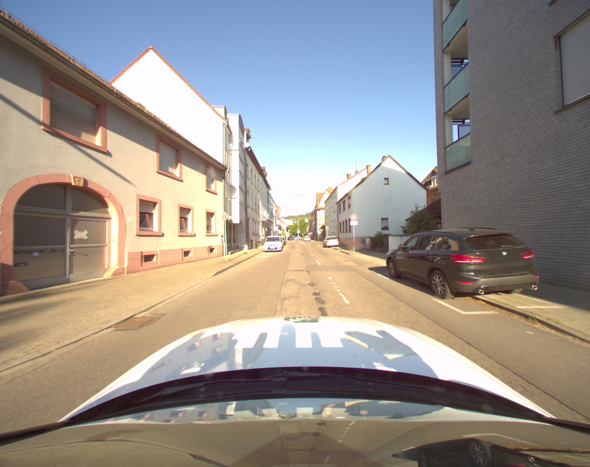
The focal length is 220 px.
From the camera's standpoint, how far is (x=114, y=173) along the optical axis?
334 inches

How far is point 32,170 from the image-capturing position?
243 inches

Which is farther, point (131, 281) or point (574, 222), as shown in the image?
point (131, 281)

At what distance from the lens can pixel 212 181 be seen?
1579cm

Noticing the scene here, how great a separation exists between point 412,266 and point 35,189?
442 inches

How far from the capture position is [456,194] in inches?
370

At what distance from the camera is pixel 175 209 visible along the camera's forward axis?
11.8m

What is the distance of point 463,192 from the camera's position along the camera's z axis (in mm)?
9040

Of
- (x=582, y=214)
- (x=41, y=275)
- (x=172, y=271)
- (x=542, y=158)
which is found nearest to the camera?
(x=582, y=214)

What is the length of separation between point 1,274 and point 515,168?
47.8 ft

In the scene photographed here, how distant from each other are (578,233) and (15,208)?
46.8ft

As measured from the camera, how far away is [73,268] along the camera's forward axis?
7.40m

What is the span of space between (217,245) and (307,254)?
696 centimetres

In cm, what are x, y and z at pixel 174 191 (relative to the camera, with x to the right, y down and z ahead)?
(-661, -214, 1175)

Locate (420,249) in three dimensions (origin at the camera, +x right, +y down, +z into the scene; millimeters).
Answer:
(3380, 470, 6129)

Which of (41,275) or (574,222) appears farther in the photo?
(41,275)

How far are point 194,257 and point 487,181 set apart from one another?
14.4 meters

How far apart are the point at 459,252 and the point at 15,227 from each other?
1105cm

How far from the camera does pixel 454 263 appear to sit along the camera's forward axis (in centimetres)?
480

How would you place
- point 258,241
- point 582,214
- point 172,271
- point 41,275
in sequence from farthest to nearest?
point 258,241 → point 172,271 → point 41,275 → point 582,214

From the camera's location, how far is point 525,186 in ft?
21.6

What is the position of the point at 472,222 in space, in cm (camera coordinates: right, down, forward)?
(671, -37, 853)

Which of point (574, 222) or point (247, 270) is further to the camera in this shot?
point (247, 270)
